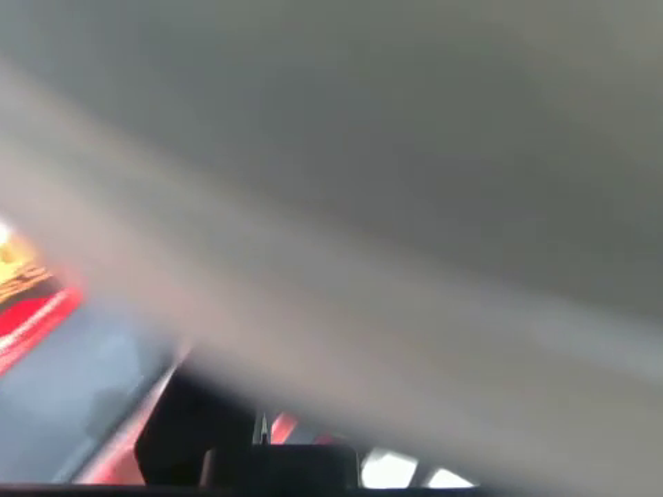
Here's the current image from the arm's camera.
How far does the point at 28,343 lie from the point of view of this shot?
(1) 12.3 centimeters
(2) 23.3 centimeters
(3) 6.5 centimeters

(2)

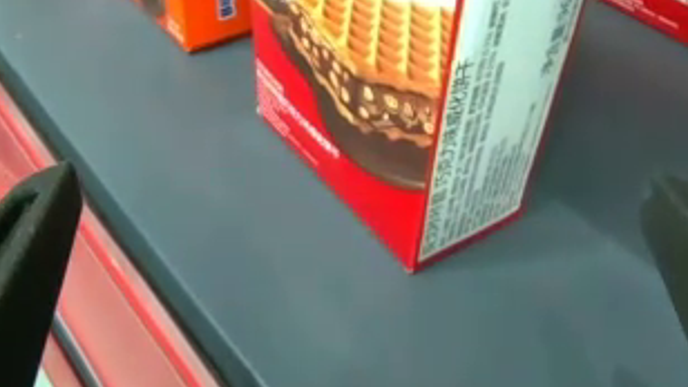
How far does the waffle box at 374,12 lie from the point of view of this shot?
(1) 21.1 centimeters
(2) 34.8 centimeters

(1)

